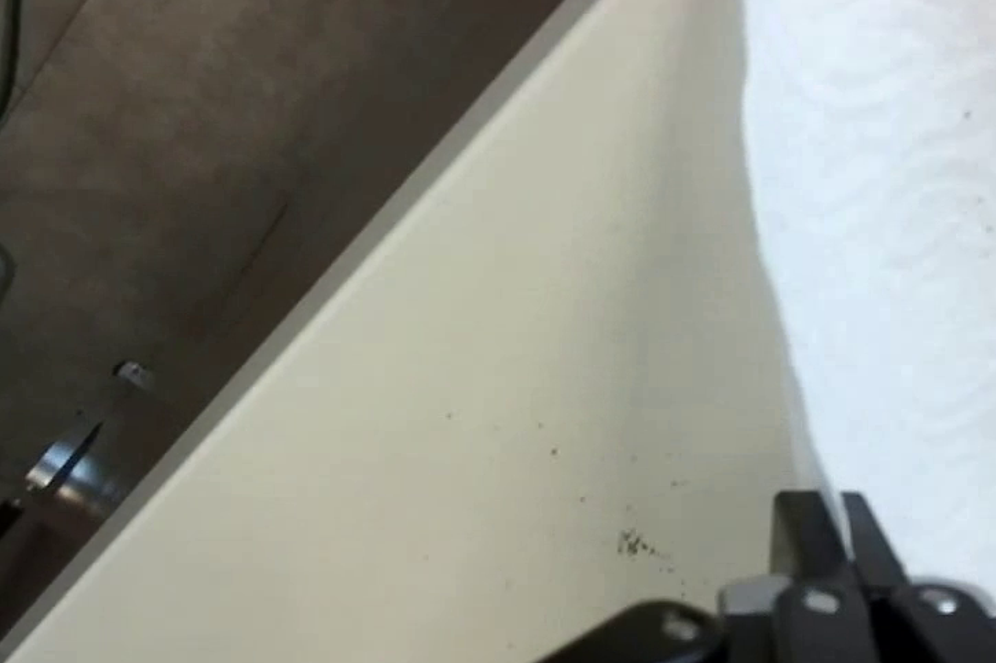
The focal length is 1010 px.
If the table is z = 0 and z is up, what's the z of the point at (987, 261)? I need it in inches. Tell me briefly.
It's 2.3 in up.
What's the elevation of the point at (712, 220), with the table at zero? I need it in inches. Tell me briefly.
It's 0.0 in up.
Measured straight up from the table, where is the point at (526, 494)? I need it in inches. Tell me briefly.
Its height is 0.0 in.
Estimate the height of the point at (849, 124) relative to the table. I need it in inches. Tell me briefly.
It's 2.4 in up.
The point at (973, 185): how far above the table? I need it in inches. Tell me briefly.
Its height is 2.3 in.
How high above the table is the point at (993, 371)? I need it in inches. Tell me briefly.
Its height is 2.4 in.
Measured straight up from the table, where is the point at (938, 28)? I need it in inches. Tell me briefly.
Its height is 2.3 in.
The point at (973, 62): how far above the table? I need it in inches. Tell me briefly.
Its height is 2.3 in.
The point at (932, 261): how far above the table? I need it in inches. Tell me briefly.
It's 2.4 in up.
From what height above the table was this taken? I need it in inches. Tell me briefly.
It's 8.8 in up.
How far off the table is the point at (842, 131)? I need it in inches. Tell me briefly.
Its height is 2.4 in.
